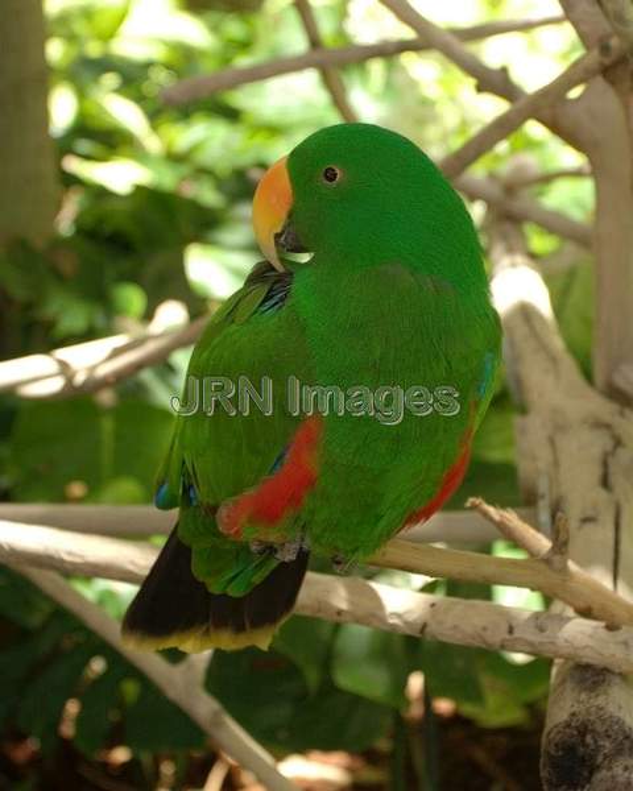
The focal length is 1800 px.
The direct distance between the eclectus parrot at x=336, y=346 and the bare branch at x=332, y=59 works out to 38.7 centimetres.
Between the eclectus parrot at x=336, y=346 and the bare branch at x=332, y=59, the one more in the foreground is the eclectus parrot.
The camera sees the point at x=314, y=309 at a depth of 96.1 centimetres.
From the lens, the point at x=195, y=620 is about 108.7 centimetres away.
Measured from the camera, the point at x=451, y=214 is 98.1 centimetres away.
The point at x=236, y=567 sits 107.3 centimetres from the camera.
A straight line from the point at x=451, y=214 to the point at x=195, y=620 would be 29.6 centimetres long.
